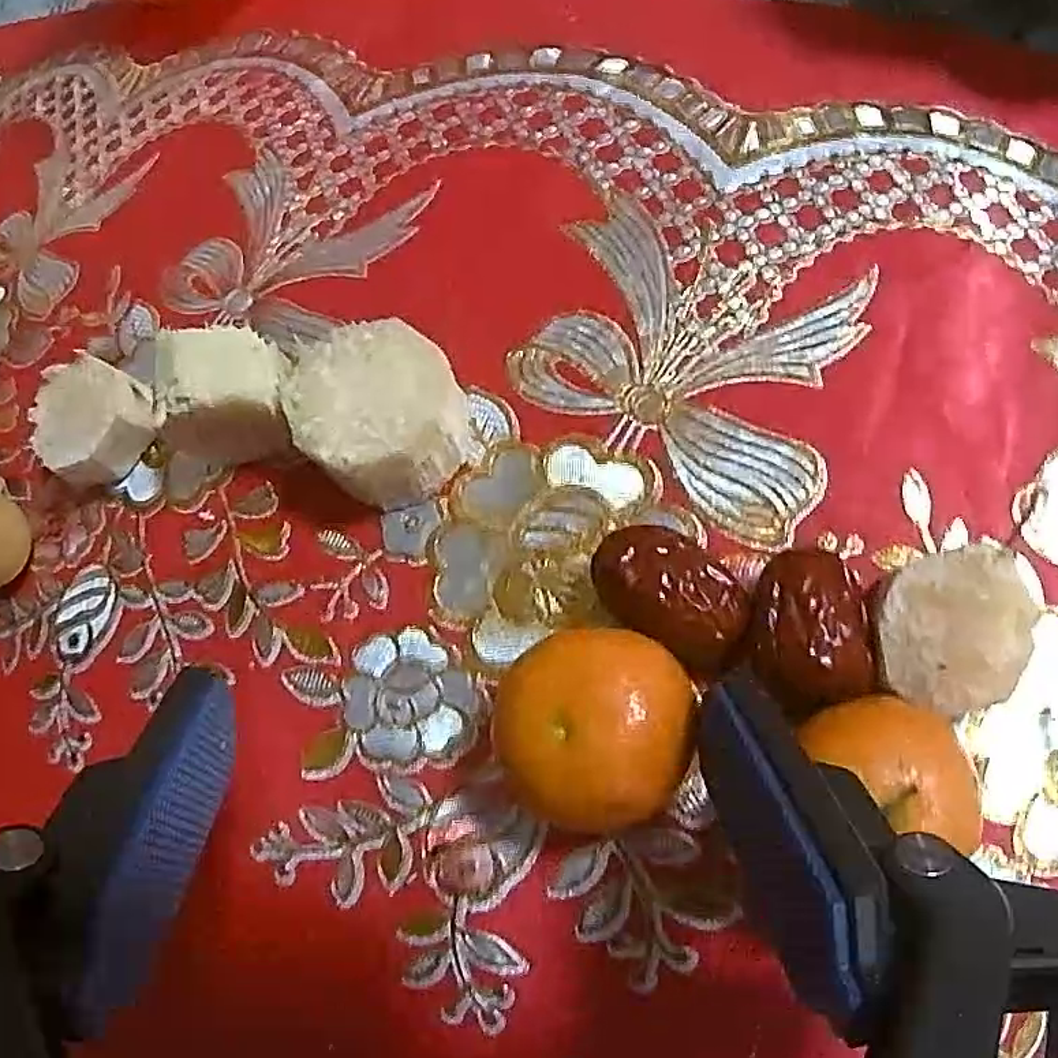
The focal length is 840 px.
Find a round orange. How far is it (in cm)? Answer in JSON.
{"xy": [594, 718], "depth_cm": 11.5}
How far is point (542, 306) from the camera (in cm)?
17.8
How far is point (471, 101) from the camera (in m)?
0.211
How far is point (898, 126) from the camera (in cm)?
16.9
